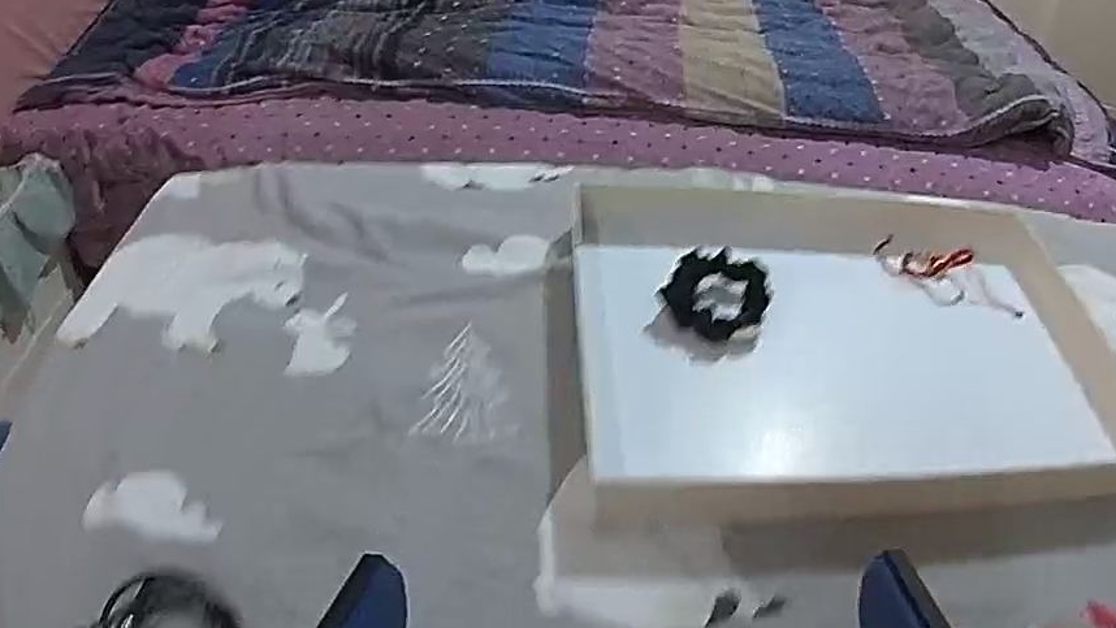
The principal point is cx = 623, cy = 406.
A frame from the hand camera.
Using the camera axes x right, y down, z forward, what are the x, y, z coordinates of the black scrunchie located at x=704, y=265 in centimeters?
(4.5, -5.9, 47.3)
